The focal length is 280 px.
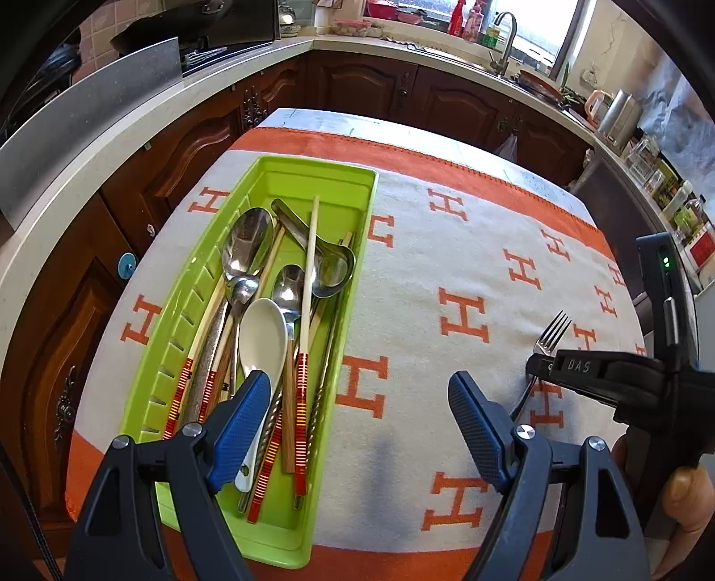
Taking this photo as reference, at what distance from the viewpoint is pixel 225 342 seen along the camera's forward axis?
6.91 inches

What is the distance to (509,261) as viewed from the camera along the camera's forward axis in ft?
0.869

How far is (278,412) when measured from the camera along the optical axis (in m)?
0.158

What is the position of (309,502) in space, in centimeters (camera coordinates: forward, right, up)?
(10.6, -2.2, -9.5)

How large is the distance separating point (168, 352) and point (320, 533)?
0.151 metres

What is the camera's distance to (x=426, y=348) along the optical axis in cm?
20.2

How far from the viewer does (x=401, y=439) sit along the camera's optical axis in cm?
16.6

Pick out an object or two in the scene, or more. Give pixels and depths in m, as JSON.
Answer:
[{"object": "white ceramic spoon", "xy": [262, 335], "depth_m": 0.170}, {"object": "lime-green plastic tray", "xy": [358, 179], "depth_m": 0.238}, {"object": "surface stand dark wooden cabinets", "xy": [358, 85], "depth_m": 0.698}]

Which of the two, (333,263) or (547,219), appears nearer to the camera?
(333,263)

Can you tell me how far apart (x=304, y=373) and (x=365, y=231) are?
10.5 centimetres

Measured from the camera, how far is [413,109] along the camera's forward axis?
2.442 ft

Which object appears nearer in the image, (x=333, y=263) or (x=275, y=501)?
(x=275, y=501)

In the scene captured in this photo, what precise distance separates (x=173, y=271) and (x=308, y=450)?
0.611ft

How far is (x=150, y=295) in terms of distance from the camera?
190 mm

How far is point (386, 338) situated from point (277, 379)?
0.279 feet

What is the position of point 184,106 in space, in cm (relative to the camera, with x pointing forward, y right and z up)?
(25.3, -23.9, 27.6)

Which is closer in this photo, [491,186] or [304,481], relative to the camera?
[304,481]

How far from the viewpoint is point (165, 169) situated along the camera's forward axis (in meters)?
0.298
